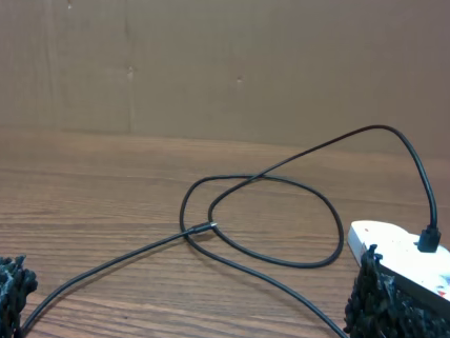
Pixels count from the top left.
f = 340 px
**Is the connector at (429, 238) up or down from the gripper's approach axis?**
down

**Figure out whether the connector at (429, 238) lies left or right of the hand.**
right

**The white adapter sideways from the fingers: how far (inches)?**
right 7.7

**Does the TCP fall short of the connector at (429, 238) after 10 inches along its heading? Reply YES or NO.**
NO

